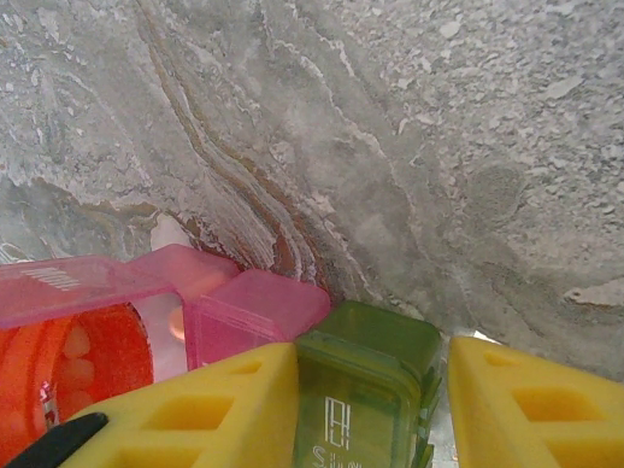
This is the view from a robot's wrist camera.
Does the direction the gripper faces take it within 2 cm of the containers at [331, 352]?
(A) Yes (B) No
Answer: (A) Yes
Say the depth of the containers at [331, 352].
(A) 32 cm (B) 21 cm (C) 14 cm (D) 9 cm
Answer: (D) 9 cm
